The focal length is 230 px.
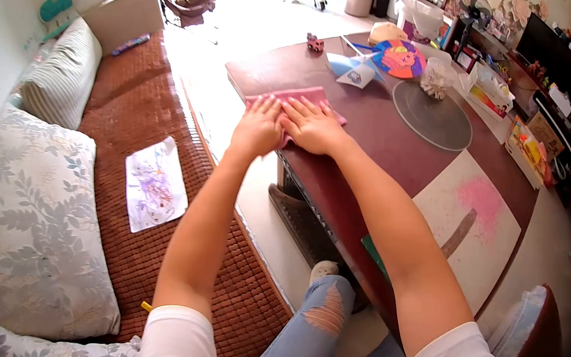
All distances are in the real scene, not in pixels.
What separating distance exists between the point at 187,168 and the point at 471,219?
30.25 inches

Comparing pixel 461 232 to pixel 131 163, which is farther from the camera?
pixel 131 163

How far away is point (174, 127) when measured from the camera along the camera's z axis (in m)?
0.779

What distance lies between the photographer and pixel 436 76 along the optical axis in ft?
1.561

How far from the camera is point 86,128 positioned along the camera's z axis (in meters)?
0.794

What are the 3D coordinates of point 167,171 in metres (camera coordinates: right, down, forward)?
(-0.378, -0.017, 0.679)

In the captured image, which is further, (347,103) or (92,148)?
(92,148)

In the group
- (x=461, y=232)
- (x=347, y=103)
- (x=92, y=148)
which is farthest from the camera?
(x=92, y=148)

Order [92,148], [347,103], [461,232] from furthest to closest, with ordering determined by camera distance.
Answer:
[92,148], [347,103], [461,232]

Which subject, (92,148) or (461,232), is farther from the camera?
(92,148)

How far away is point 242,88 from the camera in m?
0.493

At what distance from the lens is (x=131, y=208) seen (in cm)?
61.5

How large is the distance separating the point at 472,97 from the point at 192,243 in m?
0.812

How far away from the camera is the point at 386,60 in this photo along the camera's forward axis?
1.818ft

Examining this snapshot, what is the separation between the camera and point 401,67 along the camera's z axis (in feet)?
1.763

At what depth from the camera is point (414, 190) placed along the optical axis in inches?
14.56

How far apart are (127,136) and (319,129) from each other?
30.92 inches

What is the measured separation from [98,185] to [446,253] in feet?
3.334

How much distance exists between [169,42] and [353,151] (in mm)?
2106

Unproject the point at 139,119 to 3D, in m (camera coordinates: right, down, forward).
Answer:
(-0.603, -0.235, 0.803)

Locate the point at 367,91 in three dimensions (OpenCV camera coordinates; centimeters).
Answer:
(19.5, -20.1, 49.7)

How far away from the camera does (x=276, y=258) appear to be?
1.001 m

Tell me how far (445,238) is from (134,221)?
0.786 meters
